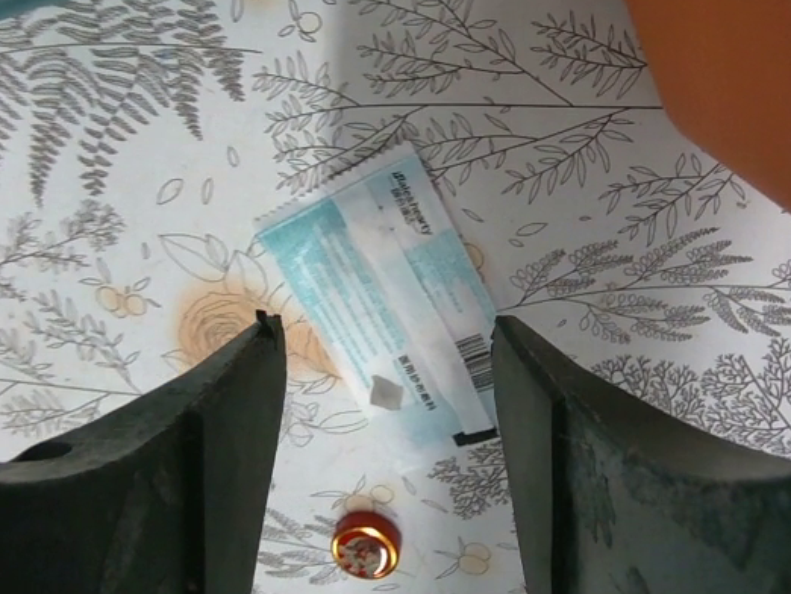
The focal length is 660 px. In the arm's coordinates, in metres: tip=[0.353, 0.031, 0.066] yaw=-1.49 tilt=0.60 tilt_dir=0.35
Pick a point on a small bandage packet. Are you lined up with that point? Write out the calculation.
Small bandage packet: pixel (359, 240)
Where the gripper would land if lowered vertically: (424, 250)
Error right in the image: about -0.021 m
Error up in the image: about 0.002 m
Image right, in the arm's axes = (cos(yaw), sin(yaw)) = (cos(-1.49), sin(-1.49)) = (0.081, -0.997)
Image up, in the arm's axes = (-sin(yaw), cos(yaw)) = (0.997, 0.081)
Move = error right * image right + error up * image up = -0.021 * (0.081, -0.997) + 0.002 * (0.997, 0.081) = (0.000, 0.021) m
New position = tip + move = (0.353, 0.031) + (0.000, 0.021) = (0.353, 0.052) m
Distance to move = sqrt(0.000^2 + 0.021^2) = 0.021 m
Lined up (within 0.02 m)? 0.021 >= 0.02, so no
